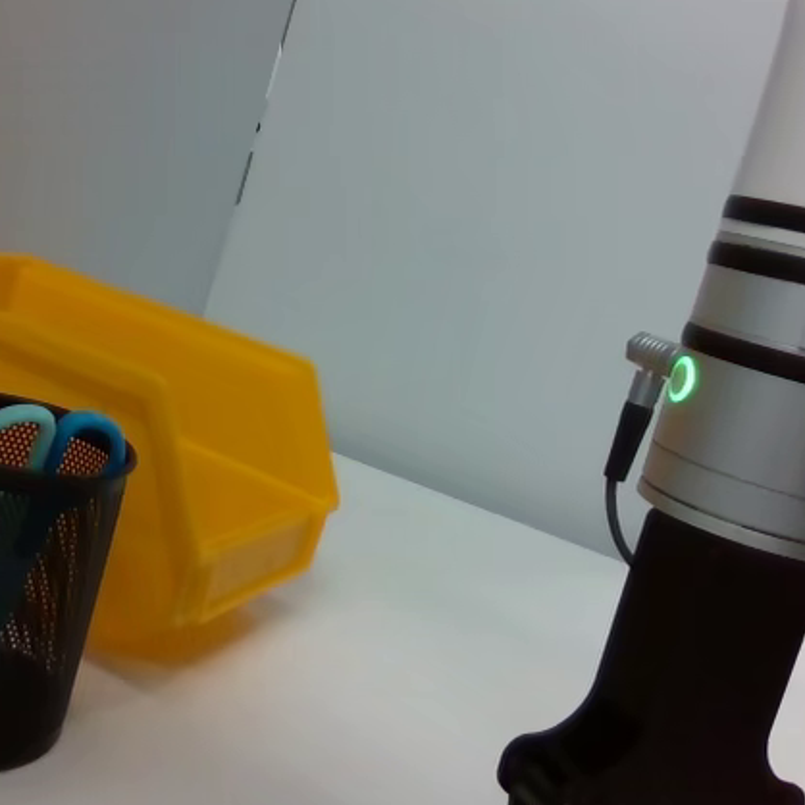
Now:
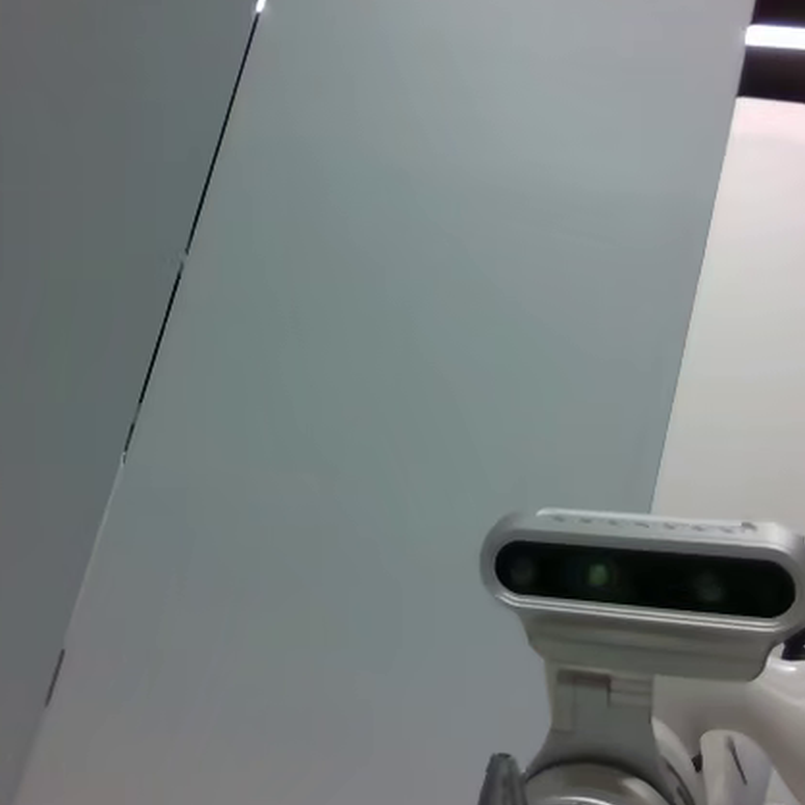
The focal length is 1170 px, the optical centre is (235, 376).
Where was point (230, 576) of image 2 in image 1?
[419, 77]
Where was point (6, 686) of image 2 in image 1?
[201, 186]
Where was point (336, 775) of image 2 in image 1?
[518, 269]
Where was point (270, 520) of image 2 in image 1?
[464, 17]
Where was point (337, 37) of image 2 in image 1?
out of view
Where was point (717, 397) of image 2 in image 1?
out of view
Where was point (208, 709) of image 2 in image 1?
[394, 209]
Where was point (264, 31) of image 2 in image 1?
out of view
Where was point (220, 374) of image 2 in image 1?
out of view
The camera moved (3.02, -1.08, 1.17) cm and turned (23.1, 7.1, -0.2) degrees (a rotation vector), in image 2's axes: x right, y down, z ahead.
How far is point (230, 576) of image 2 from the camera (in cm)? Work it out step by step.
In image 1: (419, 77)
Lens distortion: small
Without the rotation = (419, 77) rotated by (-23.1, -7.1, 0.2) degrees = (269, 558)
Disparity in x = 269 - 230 = 39 px
Pixels from centre = 269 - 235 = 34 px
Depth = (focal length * move right - pixels from centre * move ahead) / disparity = (1170 * 3.02 - 34 * 1.17) / 39 = (3533.4 - 39.78) / 39 = 3493.62 / 39 = 89.6 cm
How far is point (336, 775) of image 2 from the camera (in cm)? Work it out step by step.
In image 1: (518, 269)
Lens distortion: small
Without the rotation = (518, 269) rotated by (-23.1, -7.1, 0.2) degrees = (375, 752)
Disparity in x = 375 - 336 = 39 px
Pixels from centre = 375 - 235 = 140 px
Depth = (focal length * move right - pixels from centre * move ahead) / disparity = (1170 * 3.02 - 140 * 1.17) / 39 = (3533.4 - 163.8) / 39 = 3369.6 / 39 = 86.4 cm
